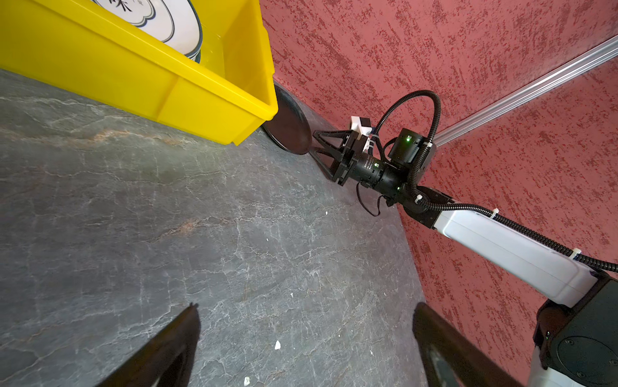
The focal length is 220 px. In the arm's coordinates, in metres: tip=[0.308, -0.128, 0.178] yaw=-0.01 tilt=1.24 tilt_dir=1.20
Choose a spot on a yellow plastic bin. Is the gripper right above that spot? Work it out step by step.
Yellow plastic bin: at (67, 43)
Spot straight below the gripper: (163, 340)
Error right in the picture ≈ -0.148 m
Error up in the picture ≈ 0.170 m
Picture right, in the arm's axes = (cos(yaw), sin(yaw)) = (cos(-0.01), sin(-0.01)) = (1.000, -0.010)
Picture up, in the arm's axes = (-sin(yaw), cos(yaw)) = (0.010, 1.000)
Move = error right × picture right + error up × picture up = -0.148 × (1.000, -0.010) + 0.170 × (0.010, 1.000) = (-0.146, 0.171) m
New position = tip + move = (0.308, -0.128) + (-0.146, 0.171) = (0.162, 0.043) m
Distance to move = √((-0.146)² + 0.171²) = 0.225 m
Lined up (within 0.02 m)? 0.225 ≥ 0.02, so no
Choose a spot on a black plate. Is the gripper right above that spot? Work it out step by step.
Black plate: at (288, 131)
Spot straight below the gripper: (163, 340)
Error right in the picture ≈ 0.113 m
Error up in the picture ≈ 0.341 m
Picture right, in the arm's axes = (cos(yaw), sin(yaw)) = (cos(-0.01), sin(-0.01)) = (1.000, -0.010)
Picture up, in the arm's axes = (-sin(yaw), cos(yaw)) = (0.010, 1.000)
Move = error right × picture right + error up × picture up = 0.113 × (1.000, -0.010) + 0.341 × (0.010, 1.000) = (0.116, 0.340) m
New position = tip + move = (0.308, -0.128) + (0.116, 0.340) = (0.424, 0.212) m
Distance to move = √(0.116² + 0.340²) = 0.359 m
Lined up (within 0.02 m)? 0.359 ≥ 0.02, so no
